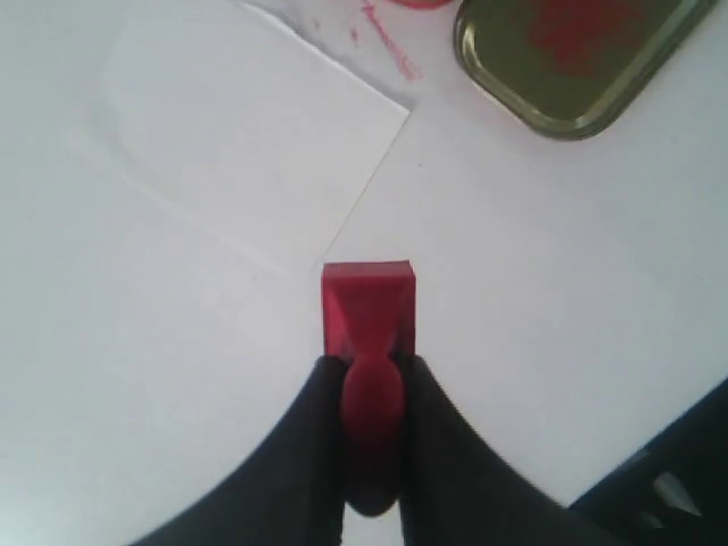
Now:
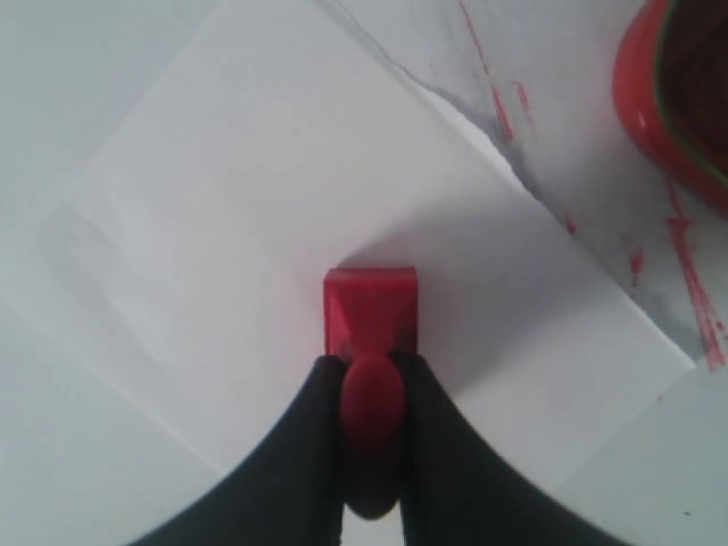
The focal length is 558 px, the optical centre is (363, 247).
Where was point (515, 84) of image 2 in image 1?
out of view
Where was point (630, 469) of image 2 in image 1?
[383, 139]
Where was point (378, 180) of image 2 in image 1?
[232, 22]
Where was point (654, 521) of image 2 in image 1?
[403, 165]
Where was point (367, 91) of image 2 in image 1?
out of view
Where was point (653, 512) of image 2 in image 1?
[401, 160]
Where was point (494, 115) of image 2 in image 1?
out of view
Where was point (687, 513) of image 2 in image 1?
[419, 158]
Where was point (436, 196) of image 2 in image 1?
[259, 24]
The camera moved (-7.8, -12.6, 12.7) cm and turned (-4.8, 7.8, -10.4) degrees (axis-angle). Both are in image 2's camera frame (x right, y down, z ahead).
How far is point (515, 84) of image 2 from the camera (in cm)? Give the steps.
In image 1: out of view, so can't triangulate
Depth by eye ~ 11.7 cm
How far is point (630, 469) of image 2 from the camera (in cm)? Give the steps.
In image 1: (383, 139)
Lens distortion: small
Corrected for the turn = (383, 139) rotated by (4.8, -7.8, 10.4) degrees = (331, 88)
Shift in y = 88 - 469 = -381 px
Pixels from centre = 88 - 247 = -159 px
Depth = (focal length * move down - pixels from centre * move ahead) / shift = (558 * (-12.6) - (-159) * 12.7) / (-381) = (-7030.8 - (-2019.3)) / (-381) = -5011.5 / (-381) = 13.2 cm
